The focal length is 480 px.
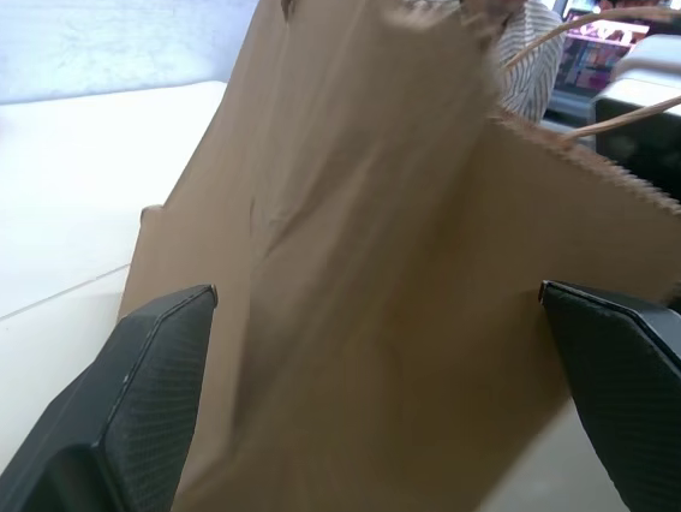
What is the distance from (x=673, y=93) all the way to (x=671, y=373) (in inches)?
4.89

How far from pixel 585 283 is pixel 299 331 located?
5.6 cm

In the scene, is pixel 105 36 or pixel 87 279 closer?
pixel 87 279

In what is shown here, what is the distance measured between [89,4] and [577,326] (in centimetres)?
81.7

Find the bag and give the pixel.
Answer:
[399,284]

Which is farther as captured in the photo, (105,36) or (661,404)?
(105,36)

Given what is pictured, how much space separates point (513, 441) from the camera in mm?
101

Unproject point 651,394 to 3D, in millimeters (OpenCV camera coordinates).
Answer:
(44, 20, 68)

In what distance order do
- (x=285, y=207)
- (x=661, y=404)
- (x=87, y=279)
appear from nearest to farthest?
1. (x=661, y=404)
2. (x=285, y=207)
3. (x=87, y=279)

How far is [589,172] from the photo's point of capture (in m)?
0.086

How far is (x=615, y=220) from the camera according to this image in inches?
3.43

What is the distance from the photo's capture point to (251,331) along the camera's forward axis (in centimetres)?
9.5

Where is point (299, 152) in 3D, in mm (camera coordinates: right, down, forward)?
(-9, -21, 98)

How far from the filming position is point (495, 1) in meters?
0.891

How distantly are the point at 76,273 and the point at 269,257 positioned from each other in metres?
0.292

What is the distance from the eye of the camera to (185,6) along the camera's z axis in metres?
0.804

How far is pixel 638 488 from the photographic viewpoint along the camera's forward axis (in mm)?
71

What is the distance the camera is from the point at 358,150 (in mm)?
88
